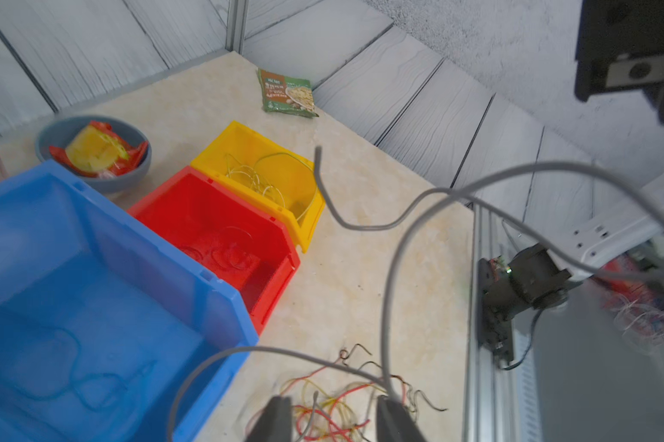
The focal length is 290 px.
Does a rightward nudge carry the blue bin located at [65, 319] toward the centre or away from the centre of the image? toward the centre
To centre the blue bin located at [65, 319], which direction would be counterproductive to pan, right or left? right
